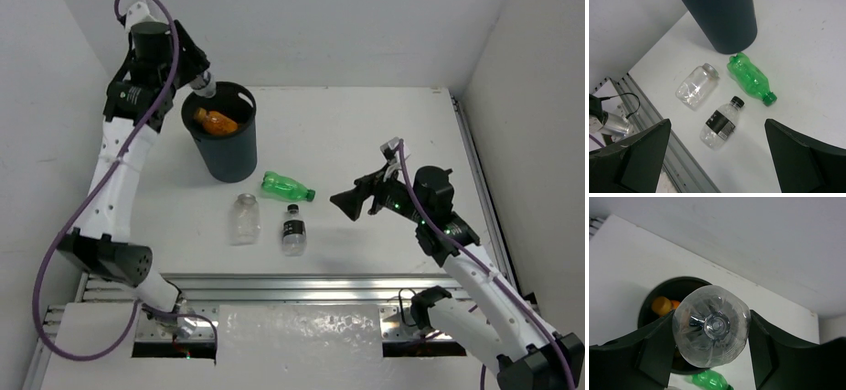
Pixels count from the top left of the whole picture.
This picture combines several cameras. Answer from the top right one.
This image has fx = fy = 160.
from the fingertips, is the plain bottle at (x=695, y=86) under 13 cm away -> No
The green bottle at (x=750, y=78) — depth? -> 39.1 cm
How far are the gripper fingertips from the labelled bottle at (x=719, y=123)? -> 20.5 cm
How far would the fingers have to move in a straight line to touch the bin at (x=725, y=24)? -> 32.8 cm
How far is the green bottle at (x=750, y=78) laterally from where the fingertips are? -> 8.1 cm right
